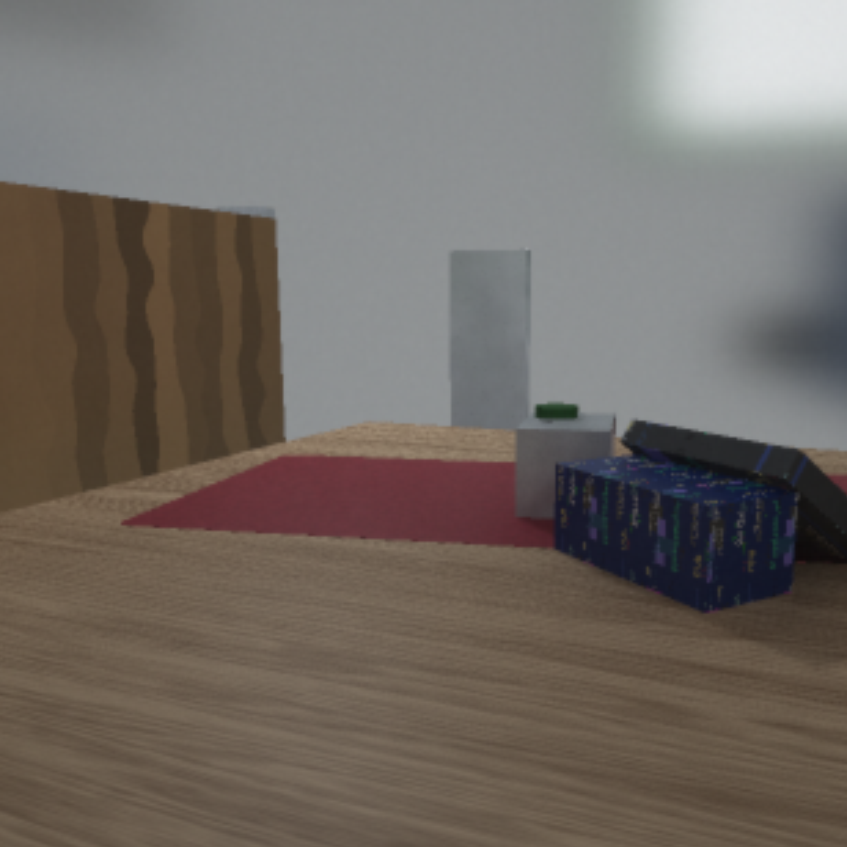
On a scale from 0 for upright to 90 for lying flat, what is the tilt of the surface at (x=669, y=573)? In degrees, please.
0 deg
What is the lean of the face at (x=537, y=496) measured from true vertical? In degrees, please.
0 deg
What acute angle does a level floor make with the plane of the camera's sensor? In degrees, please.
82 deg
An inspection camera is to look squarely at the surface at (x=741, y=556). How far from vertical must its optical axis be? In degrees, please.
90 deg
